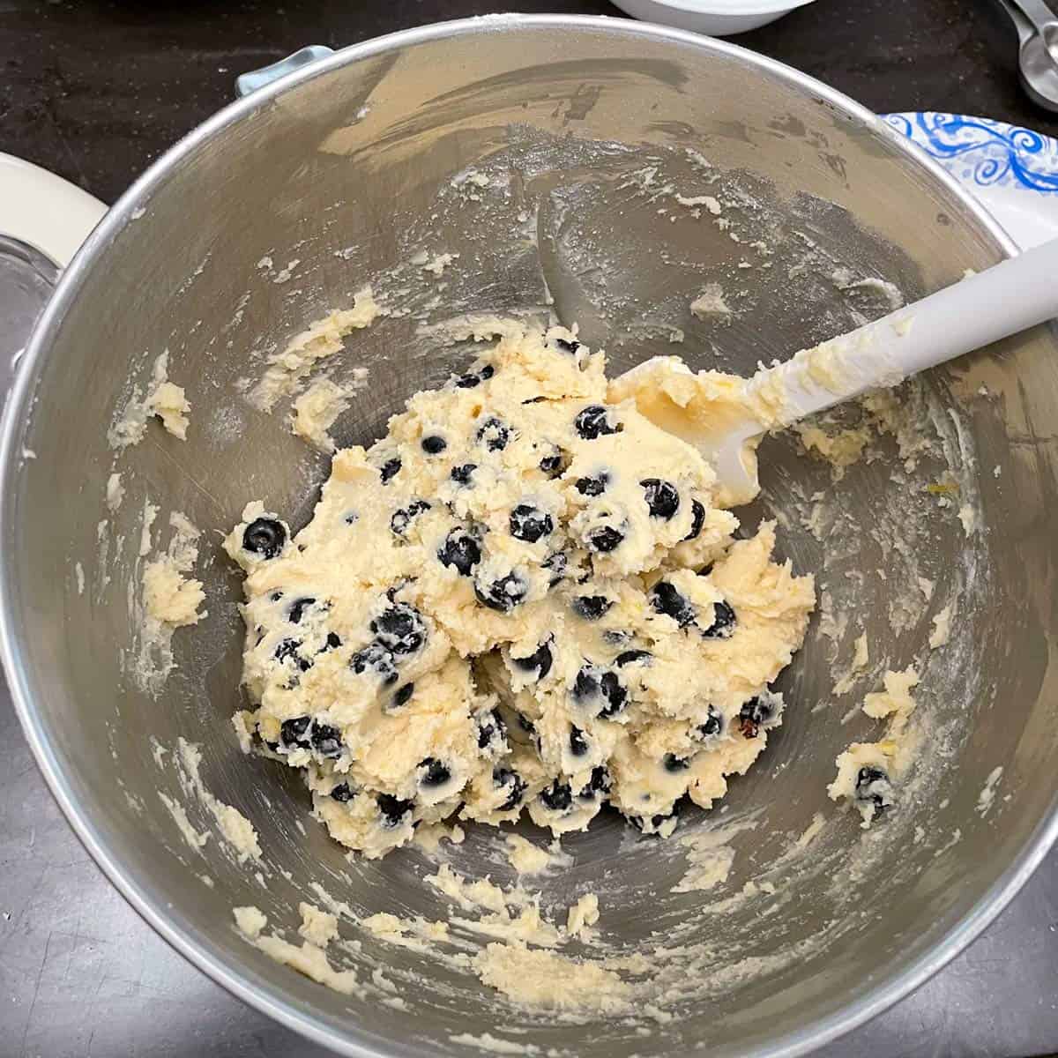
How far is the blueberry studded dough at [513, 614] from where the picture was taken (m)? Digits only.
0.439

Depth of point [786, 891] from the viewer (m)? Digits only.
0.443

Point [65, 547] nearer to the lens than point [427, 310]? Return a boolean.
true

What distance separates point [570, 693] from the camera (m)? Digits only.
0.438

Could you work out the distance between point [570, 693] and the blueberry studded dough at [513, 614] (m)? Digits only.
0.028

